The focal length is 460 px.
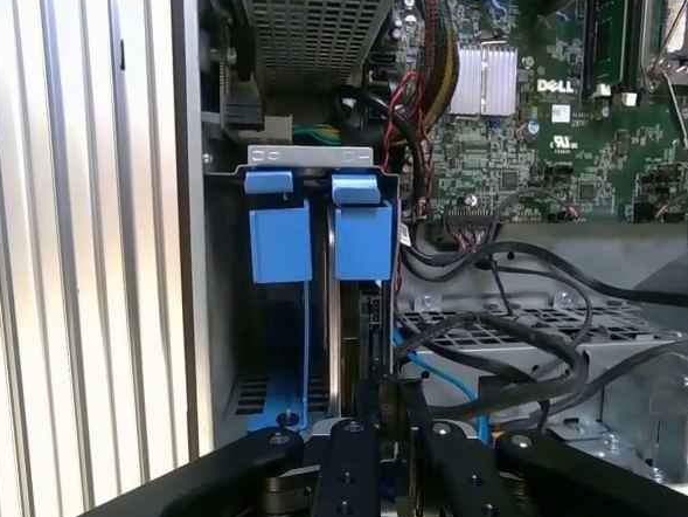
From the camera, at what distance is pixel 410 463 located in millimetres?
115

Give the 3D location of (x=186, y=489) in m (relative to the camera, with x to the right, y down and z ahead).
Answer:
(-0.029, 0.043, 0.086)

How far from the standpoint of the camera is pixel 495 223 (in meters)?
0.306

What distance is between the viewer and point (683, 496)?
7.9cm

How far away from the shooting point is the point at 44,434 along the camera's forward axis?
31.0 cm

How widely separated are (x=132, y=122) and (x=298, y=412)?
21.8cm

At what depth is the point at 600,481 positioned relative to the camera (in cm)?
8.5

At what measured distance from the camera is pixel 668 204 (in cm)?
32.7

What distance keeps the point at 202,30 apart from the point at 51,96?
0.661 ft

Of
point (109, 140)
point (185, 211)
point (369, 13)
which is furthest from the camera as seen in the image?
point (109, 140)

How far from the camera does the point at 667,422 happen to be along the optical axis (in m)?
0.203

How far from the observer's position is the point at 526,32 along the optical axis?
0.301m

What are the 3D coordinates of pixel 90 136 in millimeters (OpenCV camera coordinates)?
(-163, -79, 298)

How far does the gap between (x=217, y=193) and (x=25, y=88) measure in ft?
0.686

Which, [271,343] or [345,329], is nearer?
[345,329]

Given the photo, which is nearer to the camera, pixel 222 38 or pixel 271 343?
pixel 222 38

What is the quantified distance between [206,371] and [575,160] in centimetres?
28.2
